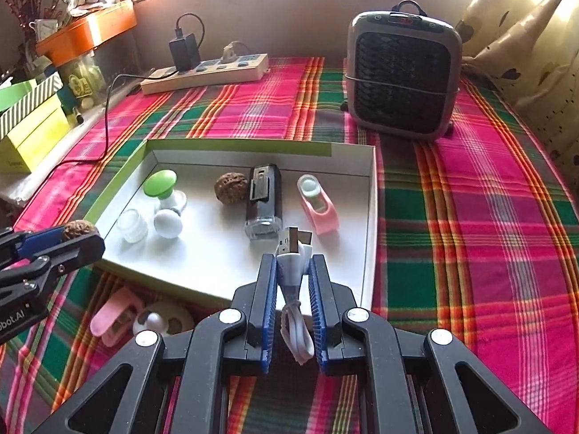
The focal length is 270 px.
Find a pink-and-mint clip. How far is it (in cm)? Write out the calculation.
Position in the image: (319, 209)
Edge pixels: (304, 209), (329, 198)
Span in the image = √((329 − 304)² + (209 − 198)²) = 27 px
Actual span ≈ 2.0 cm
Distance = focal length × actual span ÷ span in the image = 270 × 2.0 ÷ 27 = 20.0 cm
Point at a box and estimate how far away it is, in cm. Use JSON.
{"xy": [201, 268], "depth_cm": 19.6}
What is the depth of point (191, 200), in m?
0.247
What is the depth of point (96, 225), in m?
0.210
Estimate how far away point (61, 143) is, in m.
0.407
